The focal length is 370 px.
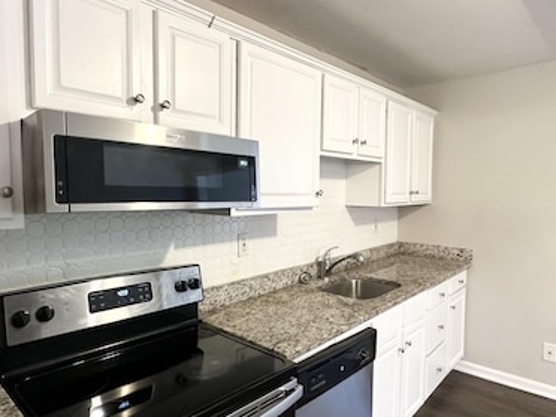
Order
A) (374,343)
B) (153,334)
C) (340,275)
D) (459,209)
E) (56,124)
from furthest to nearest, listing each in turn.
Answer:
1. (459,209)
2. (340,275)
3. (374,343)
4. (153,334)
5. (56,124)

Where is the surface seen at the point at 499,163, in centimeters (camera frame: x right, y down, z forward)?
(179, -36, 306)

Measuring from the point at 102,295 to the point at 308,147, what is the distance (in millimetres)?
1199

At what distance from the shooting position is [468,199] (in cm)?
322

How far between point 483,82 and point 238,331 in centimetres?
287

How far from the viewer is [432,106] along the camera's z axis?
342 centimetres

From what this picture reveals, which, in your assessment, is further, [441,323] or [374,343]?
[441,323]

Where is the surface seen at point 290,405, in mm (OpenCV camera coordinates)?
(43, 688, 1293)

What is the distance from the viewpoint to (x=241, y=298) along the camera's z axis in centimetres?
205

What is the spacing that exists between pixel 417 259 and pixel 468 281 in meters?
0.45

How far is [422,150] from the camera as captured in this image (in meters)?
3.17

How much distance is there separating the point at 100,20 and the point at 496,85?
3.02m

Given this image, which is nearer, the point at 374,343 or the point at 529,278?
the point at 374,343

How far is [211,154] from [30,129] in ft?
1.88

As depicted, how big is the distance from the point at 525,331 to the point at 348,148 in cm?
214

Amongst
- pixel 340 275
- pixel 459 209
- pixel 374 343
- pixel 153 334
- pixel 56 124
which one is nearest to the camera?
pixel 56 124

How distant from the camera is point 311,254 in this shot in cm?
254

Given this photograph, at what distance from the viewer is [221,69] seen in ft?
5.03

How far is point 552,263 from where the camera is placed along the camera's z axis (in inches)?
112

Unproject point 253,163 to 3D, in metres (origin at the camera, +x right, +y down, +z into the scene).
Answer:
(-0.10, -0.19, 1.56)

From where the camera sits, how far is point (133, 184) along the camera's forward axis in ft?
3.83

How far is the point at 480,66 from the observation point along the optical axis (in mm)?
2930

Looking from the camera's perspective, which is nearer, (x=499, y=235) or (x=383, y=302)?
(x=383, y=302)
